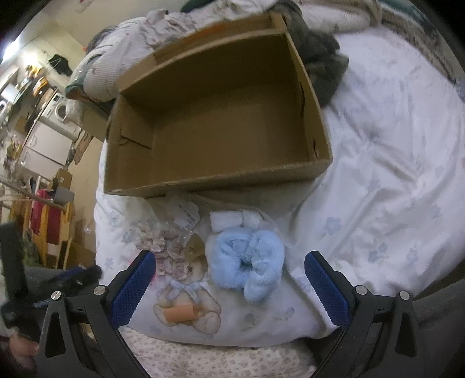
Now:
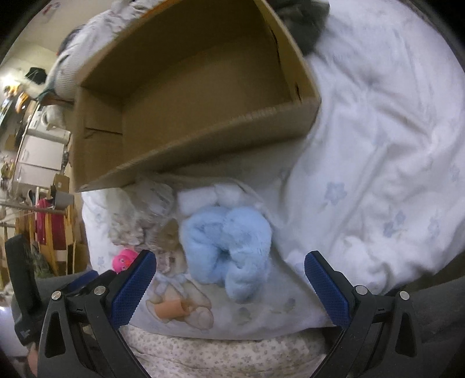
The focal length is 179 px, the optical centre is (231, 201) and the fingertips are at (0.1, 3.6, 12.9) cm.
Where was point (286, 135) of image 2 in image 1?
[299, 178]
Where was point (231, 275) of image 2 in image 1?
[253, 280]
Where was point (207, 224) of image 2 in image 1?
[235, 239]
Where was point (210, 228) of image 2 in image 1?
[238, 243]
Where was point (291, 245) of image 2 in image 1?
[296, 262]
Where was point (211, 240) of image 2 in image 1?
[237, 252]
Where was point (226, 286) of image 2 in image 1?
[245, 290]
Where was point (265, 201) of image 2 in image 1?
[279, 227]
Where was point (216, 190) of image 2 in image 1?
[242, 214]
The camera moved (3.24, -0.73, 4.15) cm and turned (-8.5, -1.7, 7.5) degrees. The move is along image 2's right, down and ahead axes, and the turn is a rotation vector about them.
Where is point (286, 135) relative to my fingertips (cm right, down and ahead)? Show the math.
Match in image 1: (299, 178)
Lens distortion: too large to triangulate
Estimated depth ≈ 15.0 cm
Right of the camera ≈ 5.0 cm
Down from the camera ≈ -6.0 cm
From the fingertips = (right, down, depth) - fingertips = (5.0, -6.0, 15.0) - (0.1, 3.6, 12.9) = (4.9, -9.6, 2.1) cm
Between the fingers? no
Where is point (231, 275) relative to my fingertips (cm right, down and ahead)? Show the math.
Match in image 1: (253, 280)
Lens distortion: small
Corrected for the turn = (253, 280) rotated by (8.5, 1.7, -7.5) degrees = (265, 247)
Parallax in x = 265 - 231 = 34 px
Pixels from centre = 265 - 231 = 34 px
Depth = (focal length × move right - pixels from centre × move ahead) / parallax = (179 × 3.24 - 34 × 4.15) / 34 = (579.96 - 141.1) / 34 = 438.86 / 34 = 12.9 cm
Right of the camera ≈ 0.0 cm
Down from the camera ≈ 5.7 cm
From the fingertips = (right, down, depth) - fingertips = (0.0, 5.7, 12.9) - (0.1, 3.6, 12.9) = (-0.1, 2.1, 0.0) cm
Between the fingers? no
